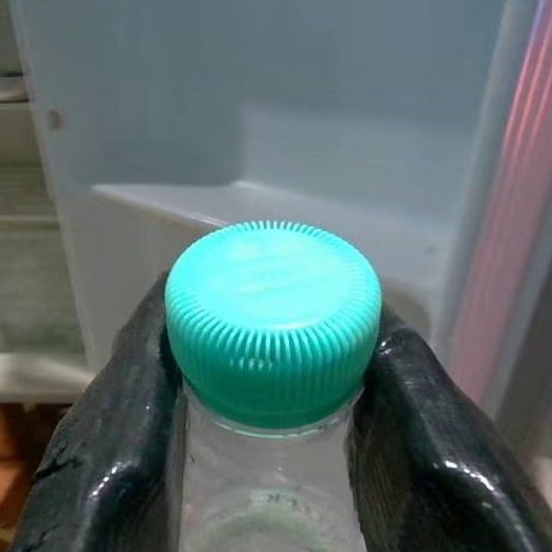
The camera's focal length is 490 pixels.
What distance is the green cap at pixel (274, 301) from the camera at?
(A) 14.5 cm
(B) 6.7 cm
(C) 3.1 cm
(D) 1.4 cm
(B) 6.7 cm

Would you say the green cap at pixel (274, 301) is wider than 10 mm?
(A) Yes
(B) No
(A) Yes

